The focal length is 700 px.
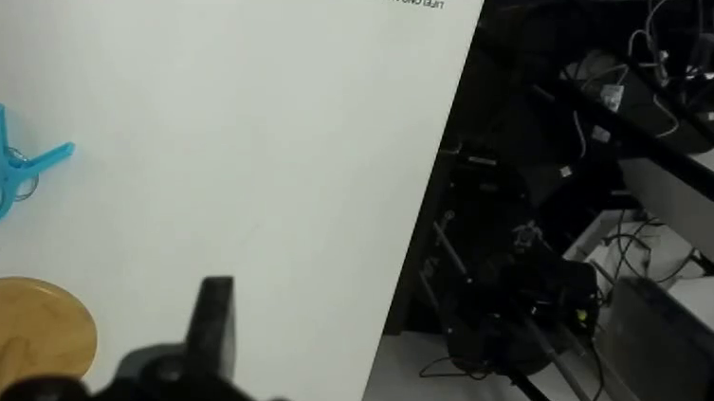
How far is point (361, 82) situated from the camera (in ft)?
2.234

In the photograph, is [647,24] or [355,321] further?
[647,24]

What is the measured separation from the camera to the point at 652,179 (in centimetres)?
133.5

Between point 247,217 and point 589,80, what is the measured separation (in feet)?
2.449

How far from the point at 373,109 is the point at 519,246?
3.057 ft

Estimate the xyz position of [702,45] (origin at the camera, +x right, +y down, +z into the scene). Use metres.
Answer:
(0.554, -0.252, 1.197)

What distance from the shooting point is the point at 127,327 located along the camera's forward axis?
0.754 metres

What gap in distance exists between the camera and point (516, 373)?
1.220 metres

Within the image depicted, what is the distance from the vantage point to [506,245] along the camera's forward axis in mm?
1560

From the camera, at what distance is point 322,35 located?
65.0 centimetres

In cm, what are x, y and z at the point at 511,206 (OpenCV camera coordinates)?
(34.5, 1.3, 161.5)

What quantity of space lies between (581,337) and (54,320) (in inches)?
35.17

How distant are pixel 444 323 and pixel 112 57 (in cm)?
87.0

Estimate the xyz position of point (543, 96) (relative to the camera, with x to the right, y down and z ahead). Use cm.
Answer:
(35.7, -20.1, 139.2)

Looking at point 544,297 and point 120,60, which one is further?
point 544,297

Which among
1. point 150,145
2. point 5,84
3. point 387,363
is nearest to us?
point 5,84

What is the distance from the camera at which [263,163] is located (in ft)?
2.292

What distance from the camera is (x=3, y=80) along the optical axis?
604mm

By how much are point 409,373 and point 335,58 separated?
37.58 inches

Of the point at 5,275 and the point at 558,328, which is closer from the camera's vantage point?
the point at 5,275

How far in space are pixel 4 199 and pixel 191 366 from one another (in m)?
0.611

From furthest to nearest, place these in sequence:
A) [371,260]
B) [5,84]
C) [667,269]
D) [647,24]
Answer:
[667,269] > [647,24] > [371,260] > [5,84]

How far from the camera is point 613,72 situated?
118.5cm
